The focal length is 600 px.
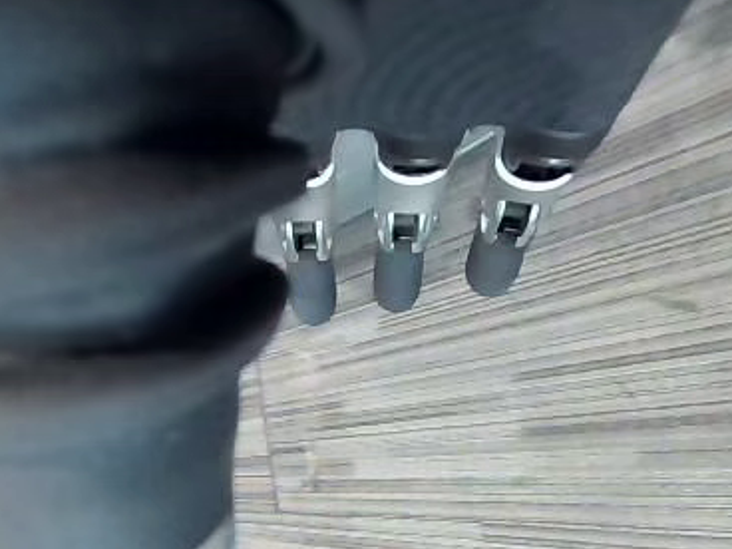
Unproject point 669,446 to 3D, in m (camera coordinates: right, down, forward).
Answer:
(0.324, 0.184, 0.619)

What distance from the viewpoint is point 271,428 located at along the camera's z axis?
1164mm

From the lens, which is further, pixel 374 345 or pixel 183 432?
pixel 374 345

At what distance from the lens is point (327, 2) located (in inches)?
2.11

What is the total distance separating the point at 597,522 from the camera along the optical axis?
0.674 meters

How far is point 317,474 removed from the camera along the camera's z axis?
105.9 cm

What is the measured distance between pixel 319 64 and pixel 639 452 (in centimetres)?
69.0

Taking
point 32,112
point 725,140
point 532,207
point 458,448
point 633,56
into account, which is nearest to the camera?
point 32,112

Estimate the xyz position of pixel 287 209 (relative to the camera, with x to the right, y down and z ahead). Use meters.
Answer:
(-0.018, -0.014, 0.137)

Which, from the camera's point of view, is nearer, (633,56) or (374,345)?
(633,56)

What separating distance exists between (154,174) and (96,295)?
1.1 centimetres

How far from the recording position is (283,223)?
5.68 inches

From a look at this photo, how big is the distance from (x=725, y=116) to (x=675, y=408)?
0.294m

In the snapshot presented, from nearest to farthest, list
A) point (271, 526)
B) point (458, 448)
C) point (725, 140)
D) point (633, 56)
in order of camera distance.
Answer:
point (633, 56)
point (725, 140)
point (458, 448)
point (271, 526)

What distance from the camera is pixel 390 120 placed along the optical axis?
82mm

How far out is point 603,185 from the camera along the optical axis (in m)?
0.682

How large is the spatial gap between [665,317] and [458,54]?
0.642 meters

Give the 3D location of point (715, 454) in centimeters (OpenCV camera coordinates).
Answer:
(35.5, 18.3, 58.7)

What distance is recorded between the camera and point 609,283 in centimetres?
67.2

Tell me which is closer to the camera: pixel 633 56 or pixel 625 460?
pixel 633 56

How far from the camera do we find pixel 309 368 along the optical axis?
107.2 cm

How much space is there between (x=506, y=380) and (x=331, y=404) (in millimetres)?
368

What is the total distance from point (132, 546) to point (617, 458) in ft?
2.290
